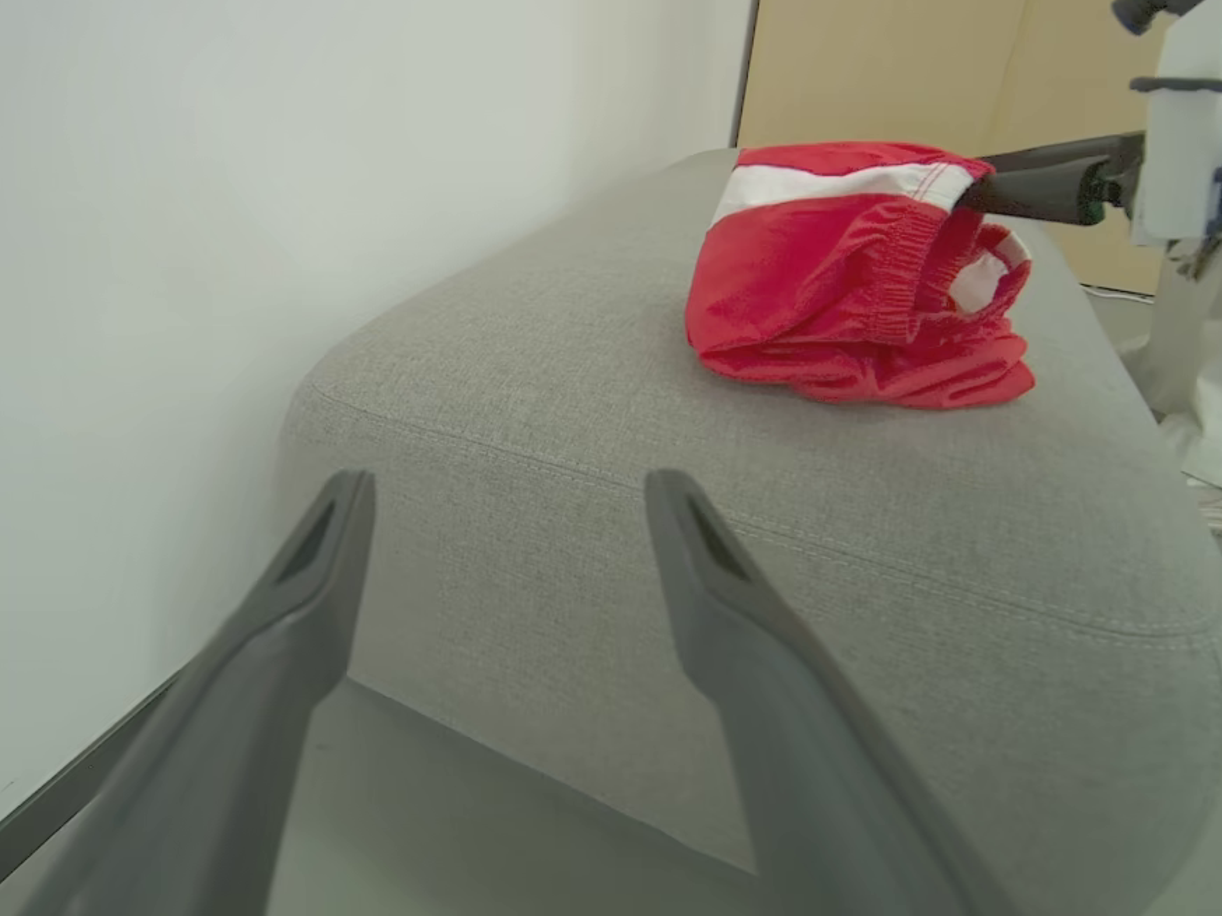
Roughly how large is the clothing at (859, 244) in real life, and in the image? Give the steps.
Real size: about 12.8 cm
Opposite edges: (859, 143), (859, 400)
Apparent size = 400 - 143 = 257 px
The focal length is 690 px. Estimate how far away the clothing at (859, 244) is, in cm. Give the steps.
Distance from the camera = focal length * real size / apparent size = 690 * 12.8 / 257 = 34.4 cm
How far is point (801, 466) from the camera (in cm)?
33.0
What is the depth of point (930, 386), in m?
0.350
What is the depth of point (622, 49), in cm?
101.8
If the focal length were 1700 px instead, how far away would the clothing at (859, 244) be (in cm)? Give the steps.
Distance from the camera = focal length * real size / apparent size = 1700 * 12.8 / 257 = 84.7 cm
